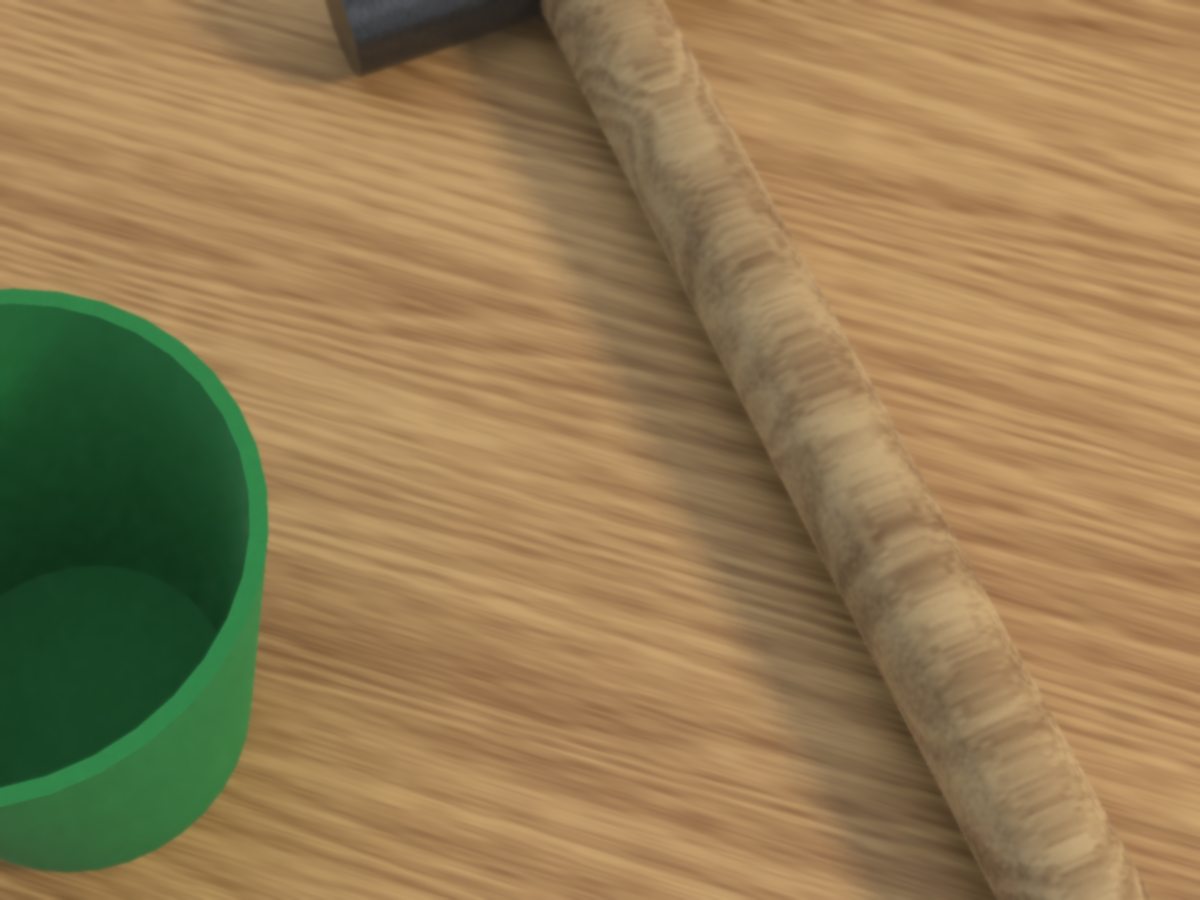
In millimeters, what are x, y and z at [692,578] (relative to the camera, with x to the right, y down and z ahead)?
(18, 26, 425)

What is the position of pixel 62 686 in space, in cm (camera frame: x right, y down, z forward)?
(-10.3, 4.5, 40.9)

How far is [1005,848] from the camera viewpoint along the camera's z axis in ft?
1.245

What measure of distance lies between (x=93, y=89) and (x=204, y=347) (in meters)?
0.073

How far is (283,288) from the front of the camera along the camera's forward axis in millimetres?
454

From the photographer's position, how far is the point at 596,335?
0.450 meters

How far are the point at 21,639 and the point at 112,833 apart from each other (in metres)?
0.062

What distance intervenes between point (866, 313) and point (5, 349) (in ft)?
0.596

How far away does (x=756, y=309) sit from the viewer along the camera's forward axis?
0.425 metres

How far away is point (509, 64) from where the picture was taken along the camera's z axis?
0.481m

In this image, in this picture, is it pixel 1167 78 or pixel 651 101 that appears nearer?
pixel 651 101

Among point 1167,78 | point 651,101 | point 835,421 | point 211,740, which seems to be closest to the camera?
point 211,740

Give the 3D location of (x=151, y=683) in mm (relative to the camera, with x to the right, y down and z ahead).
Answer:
(-86, 45, 409)

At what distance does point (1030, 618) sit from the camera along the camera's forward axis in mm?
422

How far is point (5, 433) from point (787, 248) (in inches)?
6.22

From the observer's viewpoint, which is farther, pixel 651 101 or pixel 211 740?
pixel 651 101

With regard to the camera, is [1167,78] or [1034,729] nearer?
[1034,729]

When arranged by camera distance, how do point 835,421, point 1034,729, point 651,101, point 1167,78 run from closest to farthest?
1. point 1034,729
2. point 835,421
3. point 651,101
4. point 1167,78

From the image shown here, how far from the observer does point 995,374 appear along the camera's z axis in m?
0.447

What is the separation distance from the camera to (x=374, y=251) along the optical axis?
45.8cm

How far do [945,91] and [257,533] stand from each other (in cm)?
21.5

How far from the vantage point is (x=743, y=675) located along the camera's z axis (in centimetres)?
41.6

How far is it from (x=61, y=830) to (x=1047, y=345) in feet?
0.740
